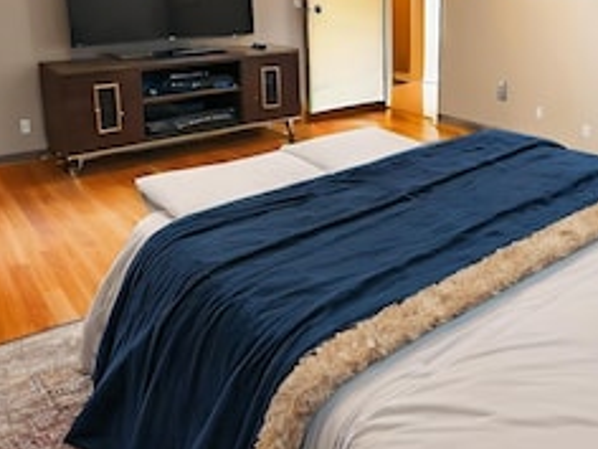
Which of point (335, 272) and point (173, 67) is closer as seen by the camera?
point (335, 272)

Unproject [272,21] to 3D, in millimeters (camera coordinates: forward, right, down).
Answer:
(4980, -191, -1668)

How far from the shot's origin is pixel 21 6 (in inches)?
166

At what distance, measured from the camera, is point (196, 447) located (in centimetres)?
132

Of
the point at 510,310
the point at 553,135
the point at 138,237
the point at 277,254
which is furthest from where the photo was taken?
the point at 553,135

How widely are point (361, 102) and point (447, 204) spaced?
384 centimetres

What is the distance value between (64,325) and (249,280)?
1.44 meters

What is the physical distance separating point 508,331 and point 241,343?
0.50 m

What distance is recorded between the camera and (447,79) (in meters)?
4.78

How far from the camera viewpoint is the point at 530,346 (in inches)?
42.8

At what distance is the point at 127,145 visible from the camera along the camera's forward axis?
4.28 meters

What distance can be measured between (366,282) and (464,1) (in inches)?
146

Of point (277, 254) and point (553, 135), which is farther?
point (553, 135)

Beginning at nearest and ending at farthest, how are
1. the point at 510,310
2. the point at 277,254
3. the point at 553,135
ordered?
the point at 510,310, the point at 277,254, the point at 553,135

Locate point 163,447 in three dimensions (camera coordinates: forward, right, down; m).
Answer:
(1.53, -0.24, 0.45)

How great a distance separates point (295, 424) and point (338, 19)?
14.4ft

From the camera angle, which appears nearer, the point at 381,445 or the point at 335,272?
the point at 381,445

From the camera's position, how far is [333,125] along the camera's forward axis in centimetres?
510

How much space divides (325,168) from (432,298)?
38.4 inches

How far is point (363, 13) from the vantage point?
5.05 meters

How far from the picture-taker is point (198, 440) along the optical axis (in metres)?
1.31

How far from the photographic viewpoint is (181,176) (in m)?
2.15

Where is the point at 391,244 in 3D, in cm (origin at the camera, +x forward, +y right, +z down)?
(150, 24, 5)
